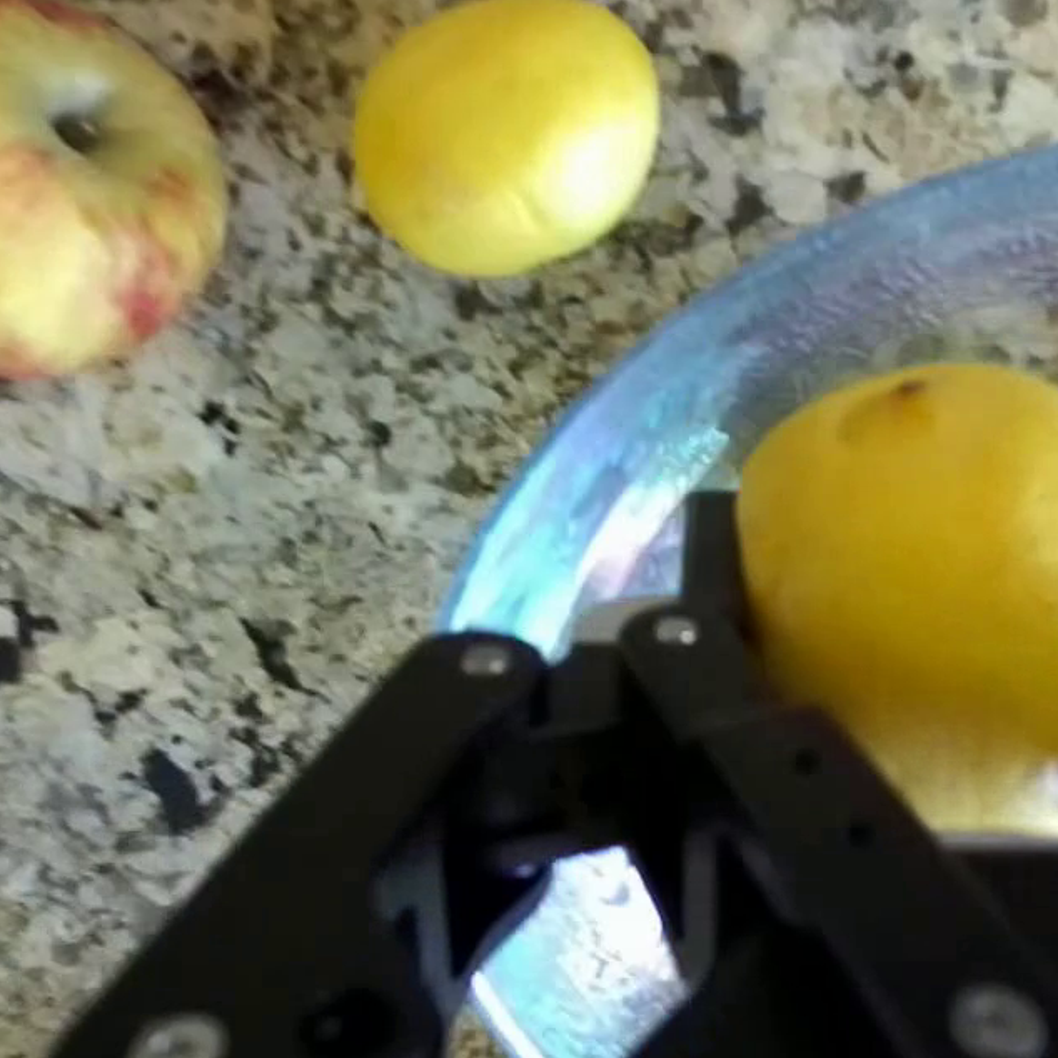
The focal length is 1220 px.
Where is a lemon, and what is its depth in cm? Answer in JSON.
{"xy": [508, 110], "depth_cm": 24.8}
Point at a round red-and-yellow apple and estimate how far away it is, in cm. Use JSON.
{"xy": [2, 156], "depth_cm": 23.6}
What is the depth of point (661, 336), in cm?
21.0
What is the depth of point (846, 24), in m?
0.286
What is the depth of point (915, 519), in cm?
13.6
